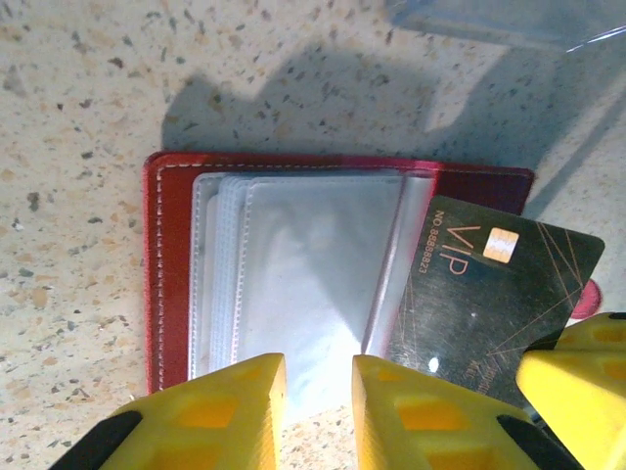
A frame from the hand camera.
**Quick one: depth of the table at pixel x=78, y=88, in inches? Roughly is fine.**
About 3 inches.

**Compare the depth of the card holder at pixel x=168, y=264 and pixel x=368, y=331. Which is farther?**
Pixel x=368, y=331.

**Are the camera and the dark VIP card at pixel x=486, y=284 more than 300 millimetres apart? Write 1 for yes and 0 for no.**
0

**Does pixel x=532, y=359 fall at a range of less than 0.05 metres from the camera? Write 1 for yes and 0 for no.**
0

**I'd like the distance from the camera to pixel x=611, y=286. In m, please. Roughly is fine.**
About 0.33 metres.

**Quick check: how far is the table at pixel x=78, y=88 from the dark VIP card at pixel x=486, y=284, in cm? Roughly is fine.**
About 13 centimetres.

